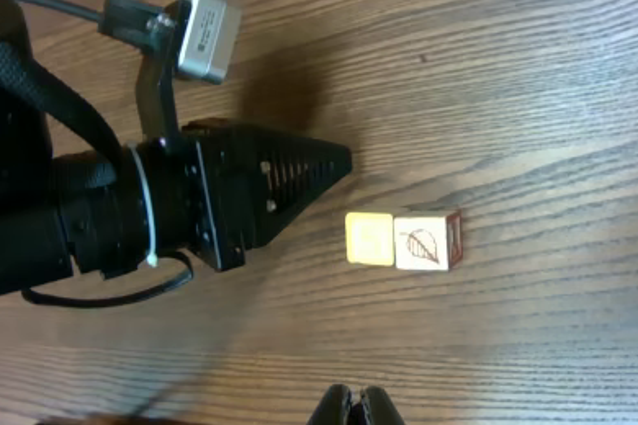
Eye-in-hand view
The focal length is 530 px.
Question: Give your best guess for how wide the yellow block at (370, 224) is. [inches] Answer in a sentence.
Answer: The true width of the yellow block at (370, 224) is 1.1 inches.

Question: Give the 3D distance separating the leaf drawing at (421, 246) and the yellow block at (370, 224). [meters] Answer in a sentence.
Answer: The leaf drawing at (421, 246) and the yellow block at (370, 224) sit about 0.032 meters from each other.

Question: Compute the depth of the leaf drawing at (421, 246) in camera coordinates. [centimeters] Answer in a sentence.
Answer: In camera coordinates, the leaf drawing at (421, 246) has a depth of 29.4 centimeters.

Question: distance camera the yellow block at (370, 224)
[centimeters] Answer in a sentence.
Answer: Along the camera's viewing axis, the yellow block at (370, 224) is 30.6 centimeters out.

